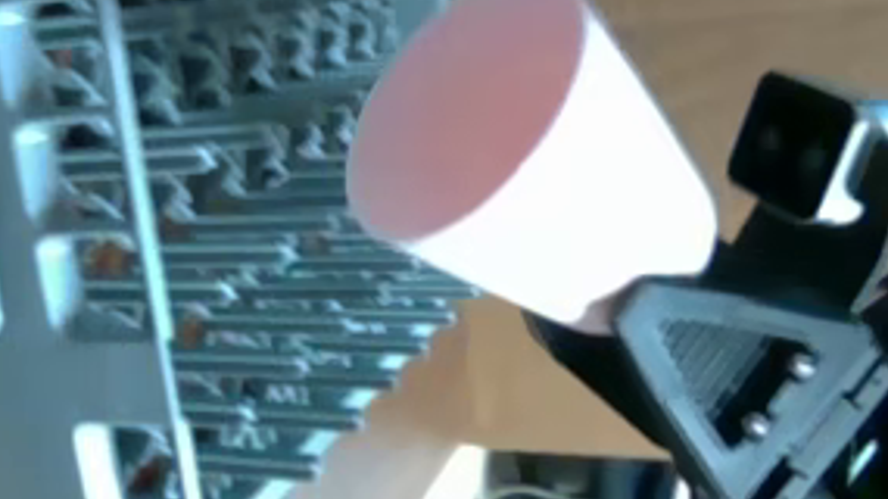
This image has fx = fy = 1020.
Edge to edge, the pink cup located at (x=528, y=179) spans 6.8 cm.
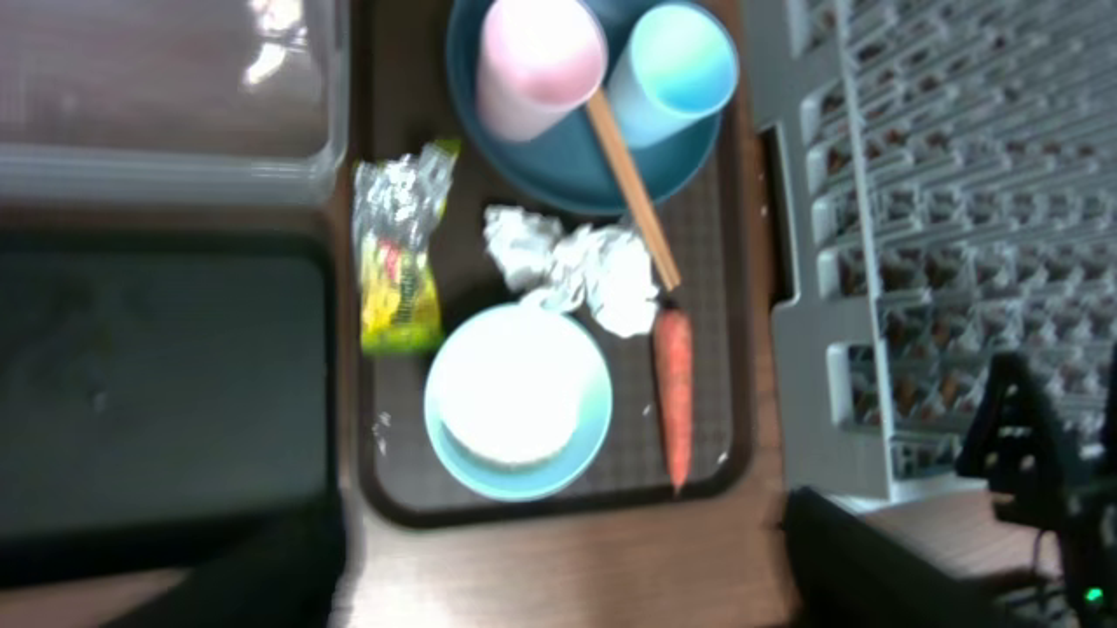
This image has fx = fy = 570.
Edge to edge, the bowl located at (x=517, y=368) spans 12.0 cm.
